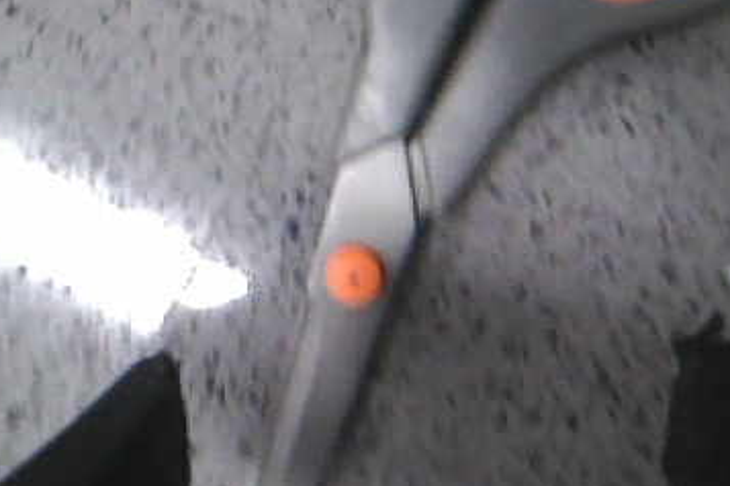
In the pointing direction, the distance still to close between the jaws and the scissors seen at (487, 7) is 72 mm.
